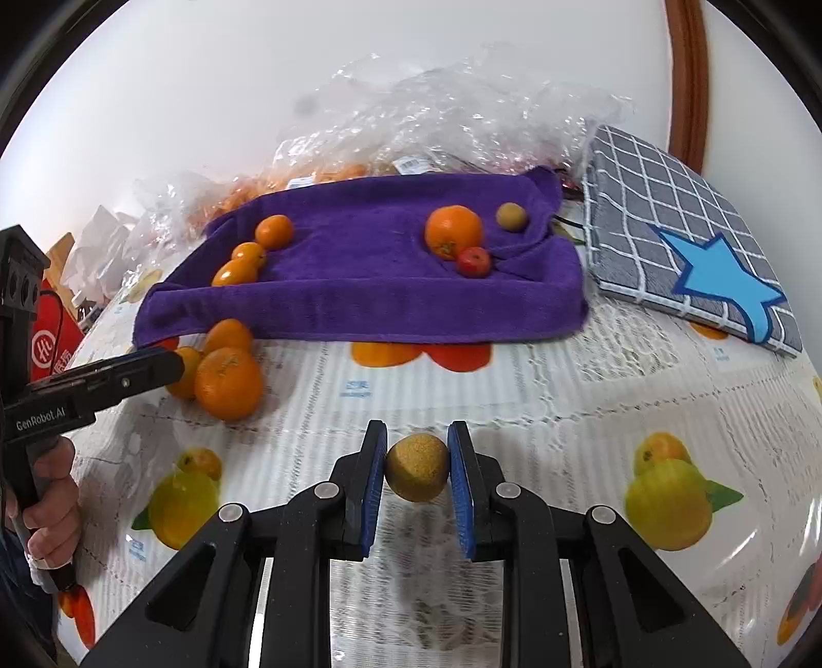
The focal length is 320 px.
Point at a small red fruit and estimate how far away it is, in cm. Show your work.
Pixel: (475, 260)
Endpoints: (456, 262), (491, 262)
Apparent span = 491 - 456 = 35 px
Real span ~ 2.3 cm
Depth = focal length * real span / apparent span = 320 * 2.3 / 35 = 21.0 cm
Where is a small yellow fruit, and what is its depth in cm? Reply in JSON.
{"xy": [663, 488], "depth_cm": 10.4}
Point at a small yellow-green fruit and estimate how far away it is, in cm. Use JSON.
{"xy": [417, 460], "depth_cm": 10.5}
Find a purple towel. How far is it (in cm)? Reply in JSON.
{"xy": [329, 293], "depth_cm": 17.5}
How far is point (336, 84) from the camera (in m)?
0.324
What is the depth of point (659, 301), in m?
0.171
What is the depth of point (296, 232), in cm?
31.0
